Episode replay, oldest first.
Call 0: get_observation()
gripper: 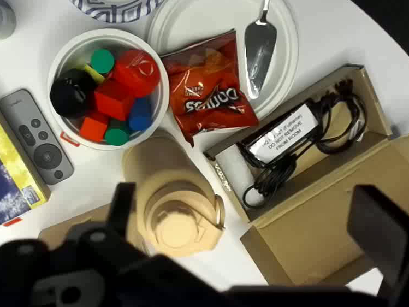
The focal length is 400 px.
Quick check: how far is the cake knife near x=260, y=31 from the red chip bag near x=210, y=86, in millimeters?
118 mm
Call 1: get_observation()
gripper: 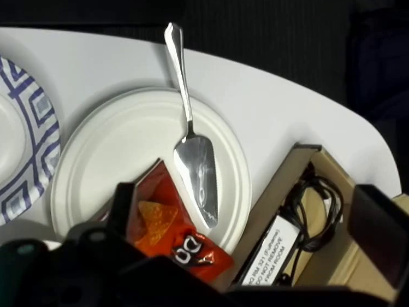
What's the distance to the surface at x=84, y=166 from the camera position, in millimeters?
370 mm
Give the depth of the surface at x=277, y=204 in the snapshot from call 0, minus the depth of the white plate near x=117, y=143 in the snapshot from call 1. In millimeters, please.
212 mm
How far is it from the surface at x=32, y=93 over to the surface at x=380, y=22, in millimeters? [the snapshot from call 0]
1212 mm
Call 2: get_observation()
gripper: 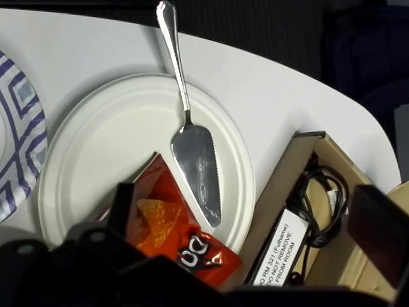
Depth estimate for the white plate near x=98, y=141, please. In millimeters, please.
339 mm
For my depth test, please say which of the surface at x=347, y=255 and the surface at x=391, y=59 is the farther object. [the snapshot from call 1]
The surface at x=391, y=59
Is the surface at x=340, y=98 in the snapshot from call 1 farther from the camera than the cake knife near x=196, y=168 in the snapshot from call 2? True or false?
True
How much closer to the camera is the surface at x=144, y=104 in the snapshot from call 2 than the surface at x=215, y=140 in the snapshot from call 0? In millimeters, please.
244 mm
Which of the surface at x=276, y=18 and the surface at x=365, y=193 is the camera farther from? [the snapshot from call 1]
The surface at x=276, y=18
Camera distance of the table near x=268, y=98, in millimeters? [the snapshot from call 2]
462 mm
